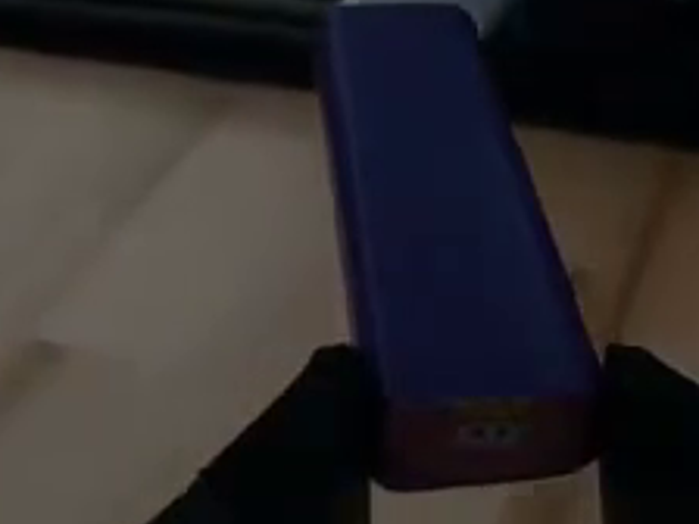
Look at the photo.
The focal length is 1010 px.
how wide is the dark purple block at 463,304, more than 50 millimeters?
no
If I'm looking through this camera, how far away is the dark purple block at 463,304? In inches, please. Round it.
4 inches
